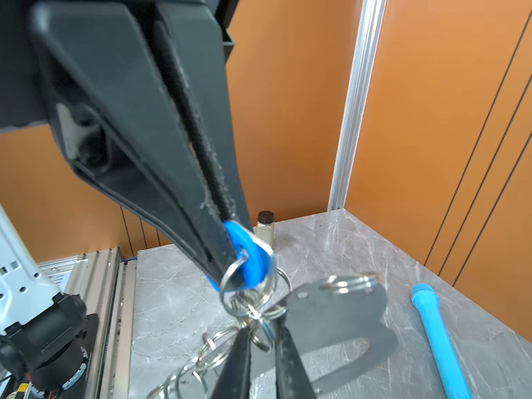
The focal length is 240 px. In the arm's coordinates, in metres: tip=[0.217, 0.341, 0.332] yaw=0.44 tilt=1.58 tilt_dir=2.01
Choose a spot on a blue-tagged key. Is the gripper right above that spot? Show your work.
Blue-tagged key: at (249, 255)
Spot straight below the gripper: (260, 338)
Gap right in the image ≈ -0.004 m
Gap up in the image ≈ -0.005 m (measured in the arm's xy plane; from this camera angle, the point appears above the landing spot)
Image right, in the arm's axes = (cos(yaw), sin(yaw)) = (cos(0.44), sin(0.44)) = (0.905, 0.426)
Image up, in the arm's axes = (-sin(yaw), cos(yaw)) = (-0.426, 0.905)
Move = gap right × image right + gap up × image up = -0.004 × (0.905, 0.426) + (-0.005) × (-0.426, 0.905) = (-0.001, -0.006) m
New position = tip + move = (0.217, 0.341) + (-0.001, -0.006) = (0.216, 0.335) m
Distance to move = √((-0.001)² + (-0.006)²) = 0.006 m
Lined up (within 0.02 m)? 0.006 < 0.02, so yes
